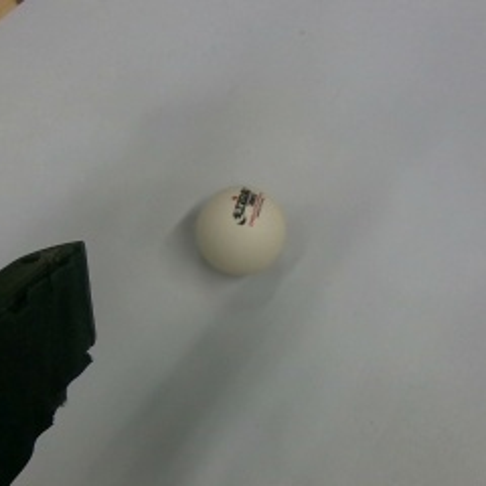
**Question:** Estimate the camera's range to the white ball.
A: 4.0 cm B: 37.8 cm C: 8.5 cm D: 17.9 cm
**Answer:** D

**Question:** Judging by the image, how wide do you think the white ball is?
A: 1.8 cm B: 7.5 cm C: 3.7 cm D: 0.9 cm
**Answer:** C

